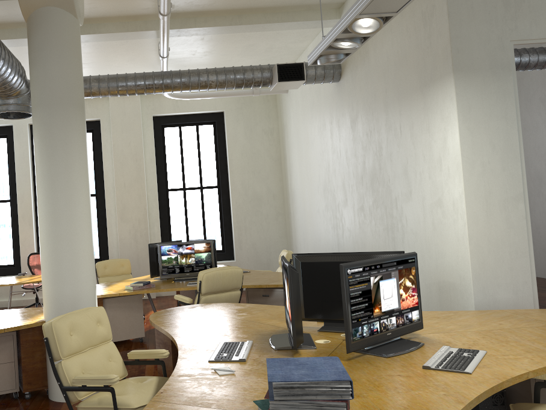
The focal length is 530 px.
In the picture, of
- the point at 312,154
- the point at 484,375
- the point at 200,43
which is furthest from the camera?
the point at 312,154

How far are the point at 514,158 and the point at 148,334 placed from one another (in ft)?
16.4

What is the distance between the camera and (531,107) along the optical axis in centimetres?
1165

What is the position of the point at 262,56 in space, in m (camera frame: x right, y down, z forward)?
(-0.20, -2.66, 9.70)

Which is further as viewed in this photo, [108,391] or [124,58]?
[124,58]

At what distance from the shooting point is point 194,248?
7.62 m

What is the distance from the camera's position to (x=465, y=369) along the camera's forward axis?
2968mm

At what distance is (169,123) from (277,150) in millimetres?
2468

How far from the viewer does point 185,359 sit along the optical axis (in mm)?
3283

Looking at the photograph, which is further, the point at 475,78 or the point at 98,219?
the point at 98,219

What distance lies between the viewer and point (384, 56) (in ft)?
21.5

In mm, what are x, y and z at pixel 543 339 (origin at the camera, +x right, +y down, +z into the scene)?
(1595, 809, 3591)

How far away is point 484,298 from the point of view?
5209 millimetres

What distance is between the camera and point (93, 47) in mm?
8106

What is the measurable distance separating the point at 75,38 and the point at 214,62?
16.3 feet

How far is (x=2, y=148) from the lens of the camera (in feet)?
52.9

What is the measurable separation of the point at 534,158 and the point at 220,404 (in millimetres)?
10757

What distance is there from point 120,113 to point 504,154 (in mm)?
7948

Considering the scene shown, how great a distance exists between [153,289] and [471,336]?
409 cm

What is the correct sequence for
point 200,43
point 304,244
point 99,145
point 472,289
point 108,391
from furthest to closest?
point 99,145
point 304,244
point 200,43
point 472,289
point 108,391

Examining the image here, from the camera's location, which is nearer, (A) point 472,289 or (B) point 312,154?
(A) point 472,289

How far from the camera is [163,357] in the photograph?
12.1 feet

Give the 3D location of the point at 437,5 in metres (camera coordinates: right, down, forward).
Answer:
(1.51, -1.87, 5.38)
